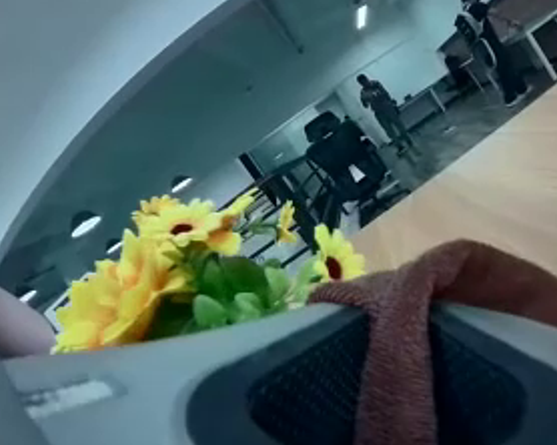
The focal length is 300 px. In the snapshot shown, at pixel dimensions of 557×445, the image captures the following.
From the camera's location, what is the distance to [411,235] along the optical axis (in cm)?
36.5

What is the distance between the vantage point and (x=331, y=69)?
4.696m

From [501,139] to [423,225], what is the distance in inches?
8.40

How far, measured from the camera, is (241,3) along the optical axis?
194.7cm

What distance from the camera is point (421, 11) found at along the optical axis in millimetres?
3944

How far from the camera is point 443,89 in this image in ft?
13.832

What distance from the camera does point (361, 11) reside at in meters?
4.250

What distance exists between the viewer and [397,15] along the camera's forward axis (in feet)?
13.510

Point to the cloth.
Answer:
(387,435)

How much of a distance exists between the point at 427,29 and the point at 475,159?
5.276 metres

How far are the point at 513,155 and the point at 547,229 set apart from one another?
19.0cm

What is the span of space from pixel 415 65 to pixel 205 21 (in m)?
3.911

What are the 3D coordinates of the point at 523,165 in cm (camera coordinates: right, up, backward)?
(28.5, 5.7, -27.4)

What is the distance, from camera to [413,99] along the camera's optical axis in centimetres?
450.8

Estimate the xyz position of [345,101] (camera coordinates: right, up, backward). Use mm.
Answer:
(1053, 2037, -4794)
